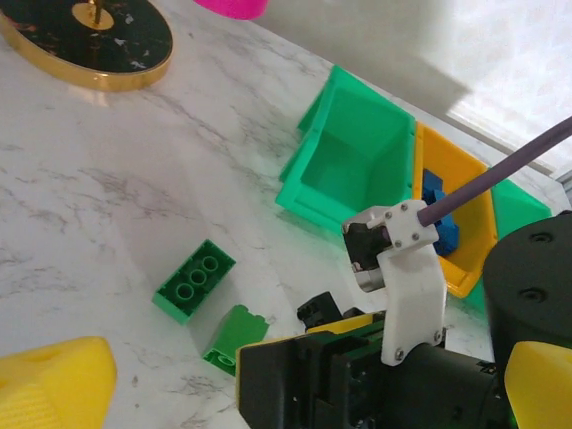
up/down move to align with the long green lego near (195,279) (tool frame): 0.110 m down
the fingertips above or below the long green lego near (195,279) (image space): below
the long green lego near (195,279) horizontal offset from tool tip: 0.093 m to the left
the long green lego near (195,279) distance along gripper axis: 0.185 m
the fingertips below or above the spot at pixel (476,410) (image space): above
